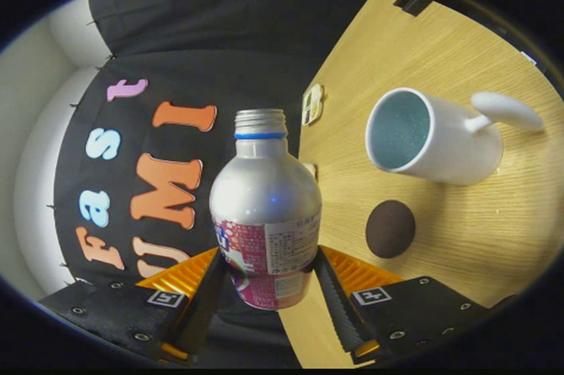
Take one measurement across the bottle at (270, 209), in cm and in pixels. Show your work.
Actual size ~ 5.7 cm
Endpoints: (210, 209), (321, 209)
Apparent size = 321 - 210 = 111 px
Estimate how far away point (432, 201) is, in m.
0.126
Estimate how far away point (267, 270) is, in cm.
10.7
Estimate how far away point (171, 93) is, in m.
0.670
